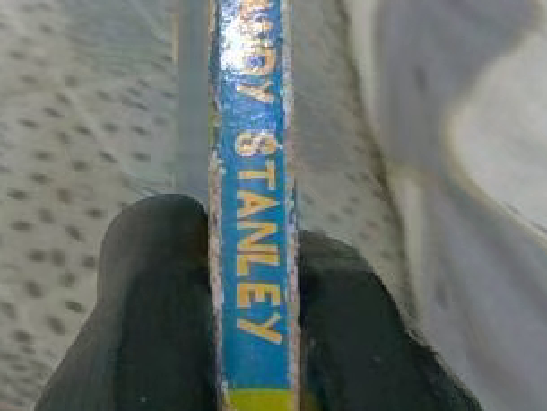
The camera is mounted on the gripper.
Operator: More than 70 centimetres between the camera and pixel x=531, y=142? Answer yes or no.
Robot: No
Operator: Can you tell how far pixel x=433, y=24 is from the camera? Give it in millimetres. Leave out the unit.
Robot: 502
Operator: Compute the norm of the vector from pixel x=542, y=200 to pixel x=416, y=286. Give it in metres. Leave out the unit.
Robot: 0.089
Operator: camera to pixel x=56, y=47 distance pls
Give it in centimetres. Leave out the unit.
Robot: 39.6
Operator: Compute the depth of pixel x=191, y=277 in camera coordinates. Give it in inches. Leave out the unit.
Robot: 2.9
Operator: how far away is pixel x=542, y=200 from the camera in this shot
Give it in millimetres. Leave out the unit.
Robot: 374
